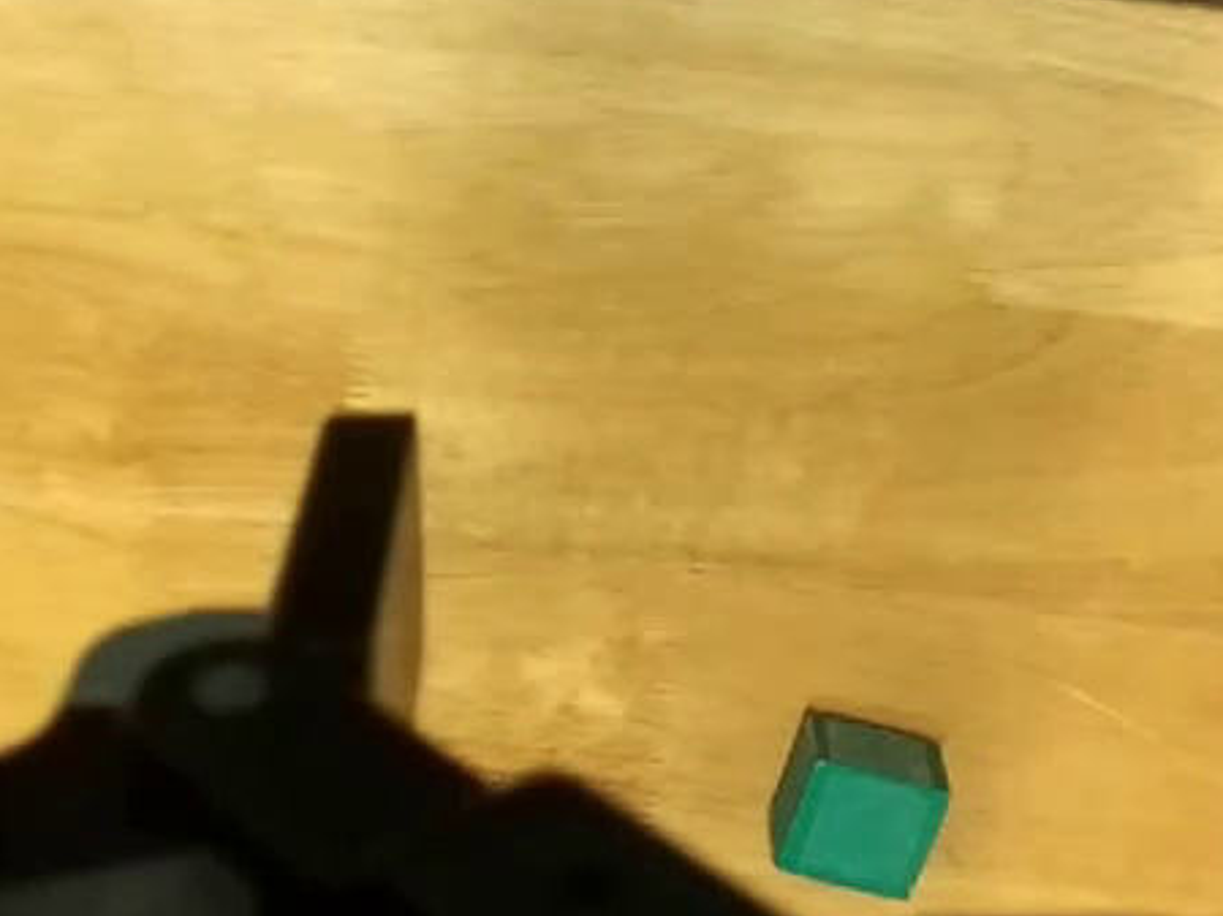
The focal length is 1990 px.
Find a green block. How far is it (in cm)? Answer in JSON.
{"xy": [860, 797], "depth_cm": 47.7}
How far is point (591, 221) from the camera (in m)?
0.46
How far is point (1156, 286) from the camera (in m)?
0.46
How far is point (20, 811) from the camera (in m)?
0.11
